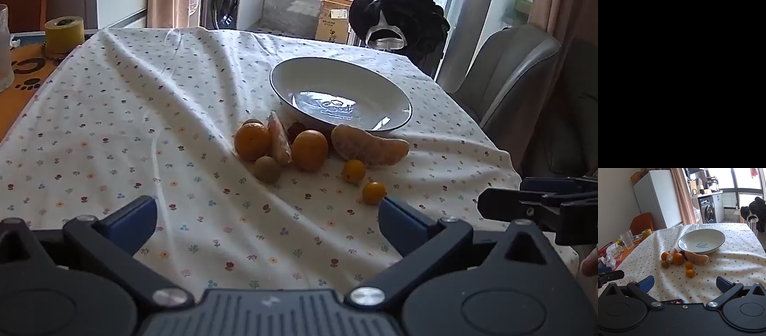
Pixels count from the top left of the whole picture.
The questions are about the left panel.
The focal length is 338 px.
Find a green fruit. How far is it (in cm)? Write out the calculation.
Position in the image: (266, 170)
Edge pixels: (256, 160), (276, 181)
Size in the image = sqrt((276 - 256)**2 + (181 - 160)**2) = 29 px
Actual size ~ 2.9 cm
Depth = focal length * actual size / size in the image = 338 * 2.9 / 29 = 33.8 cm
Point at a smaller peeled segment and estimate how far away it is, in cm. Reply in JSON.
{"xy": [279, 138], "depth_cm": 34.5}
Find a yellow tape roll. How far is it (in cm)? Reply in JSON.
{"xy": [65, 34], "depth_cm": 51.3}
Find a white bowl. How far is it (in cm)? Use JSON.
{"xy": [340, 88], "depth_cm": 51.8}
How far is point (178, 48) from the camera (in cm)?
59.6
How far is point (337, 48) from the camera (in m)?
0.715
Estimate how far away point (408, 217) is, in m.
0.109
